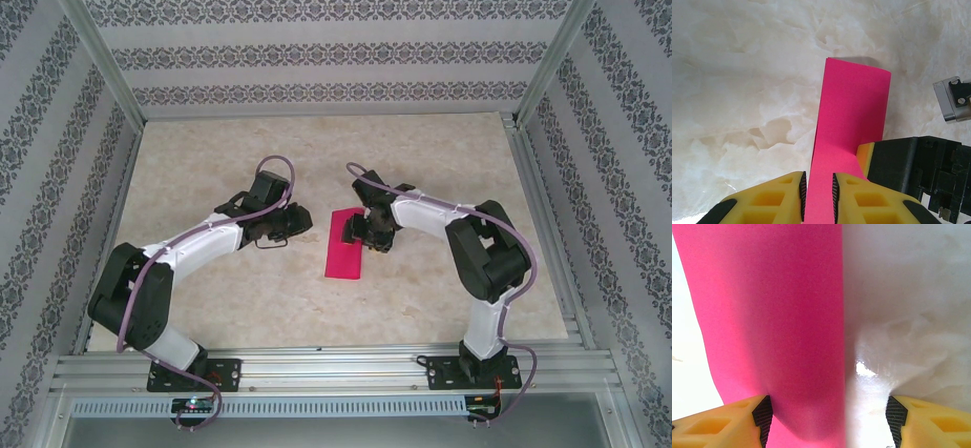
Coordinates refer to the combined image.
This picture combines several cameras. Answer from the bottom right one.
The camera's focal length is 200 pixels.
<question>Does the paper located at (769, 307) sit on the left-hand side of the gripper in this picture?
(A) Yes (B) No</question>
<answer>A</answer>
